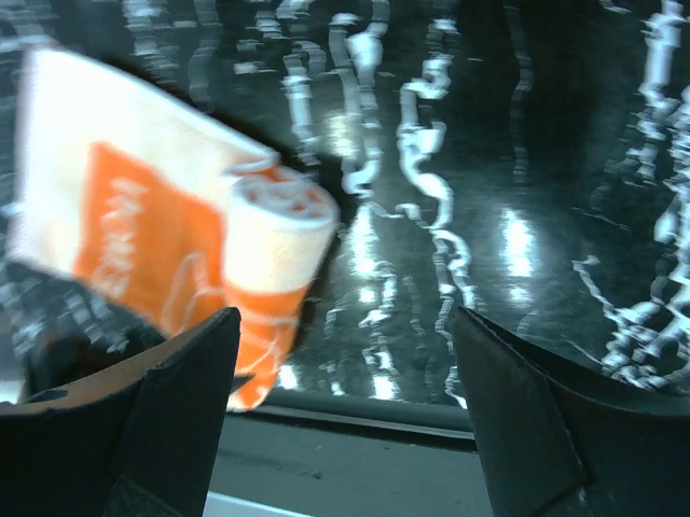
Question: Find which of the surface at x=169, y=222 and the surface at x=616, y=18 lies farther from the camera.
[a] the surface at x=616, y=18
[b] the surface at x=169, y=222
Answer: [b] the surface at x=169, y=222

Question: Distance of the surface at x=253, y=236 from the lens?
[a] 386 mm
[b] 252 mm
Answer: [b] 252 mm

Question: does the surface at x=193, y=260 sit closer to the lens than the surface at x=579, y=24 does
[a] Yes
[b] No
Answer: [b] No

Question: Is the surface at x=149, y=488 at a shallower depth than the surface at x=291, y=226?
[a] No
[b] Yes
Answer: [b] Yes

